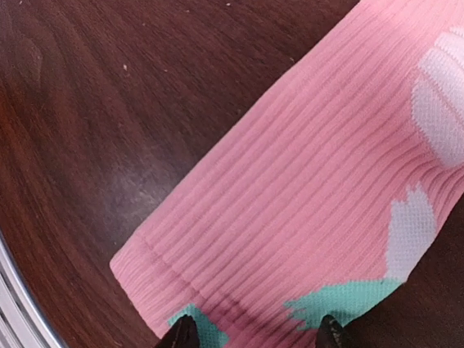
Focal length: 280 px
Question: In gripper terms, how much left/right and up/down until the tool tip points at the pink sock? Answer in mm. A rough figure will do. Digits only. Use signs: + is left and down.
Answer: [-26, -44]

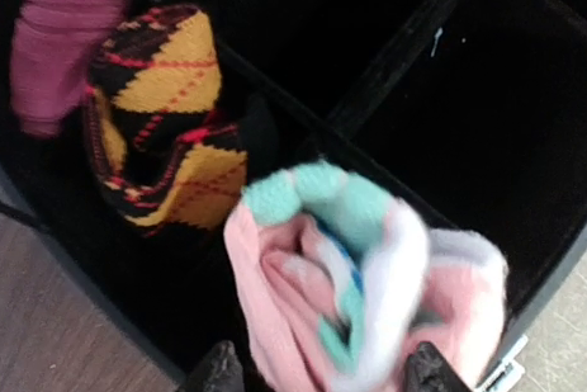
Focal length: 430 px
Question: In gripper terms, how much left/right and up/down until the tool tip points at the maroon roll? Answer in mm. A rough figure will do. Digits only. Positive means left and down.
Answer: [+105, -65]

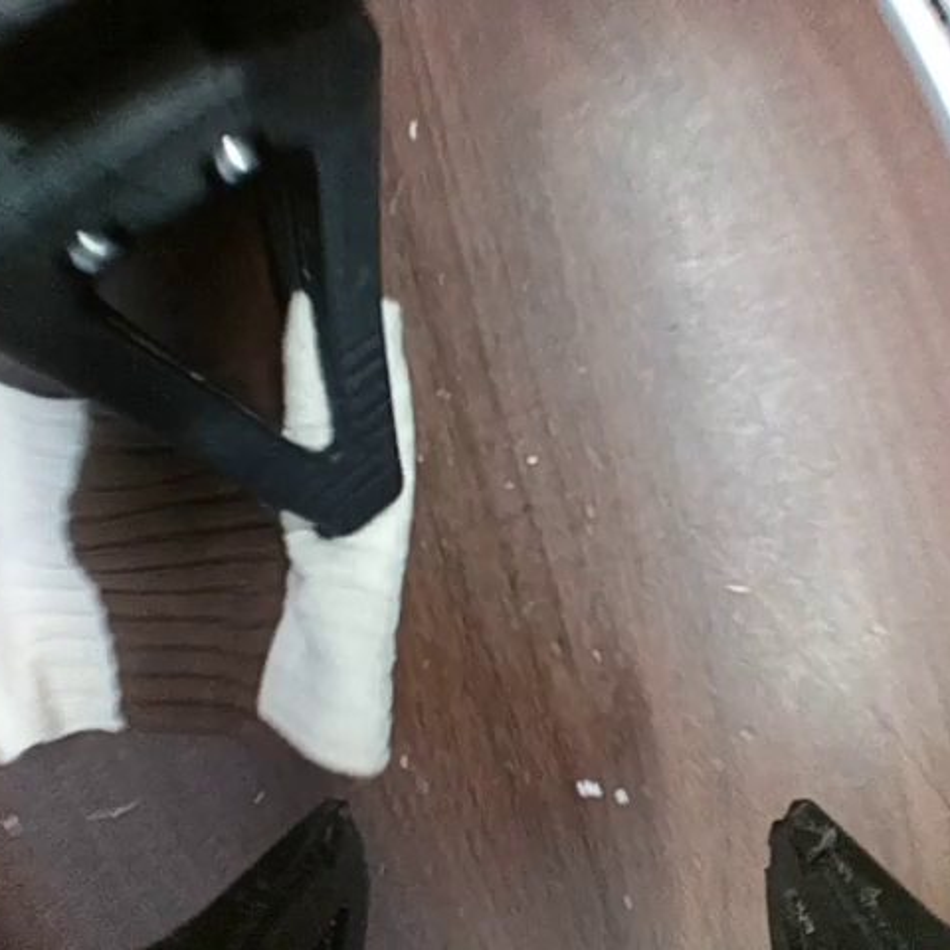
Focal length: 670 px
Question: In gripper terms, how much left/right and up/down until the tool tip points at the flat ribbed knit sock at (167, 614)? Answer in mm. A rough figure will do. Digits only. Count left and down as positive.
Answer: [+85, -12]

